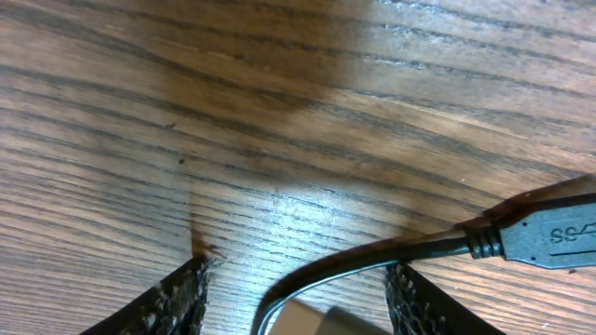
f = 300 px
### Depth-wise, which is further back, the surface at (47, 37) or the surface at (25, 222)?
The surface at (25, 222).

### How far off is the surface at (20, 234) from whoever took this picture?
9.0 centimetres.

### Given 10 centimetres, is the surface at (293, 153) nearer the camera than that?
Yes.

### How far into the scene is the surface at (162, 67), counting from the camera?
6.4 centimetres.

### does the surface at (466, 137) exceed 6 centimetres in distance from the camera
Yes.

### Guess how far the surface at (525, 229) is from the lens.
8.1 centimetres.

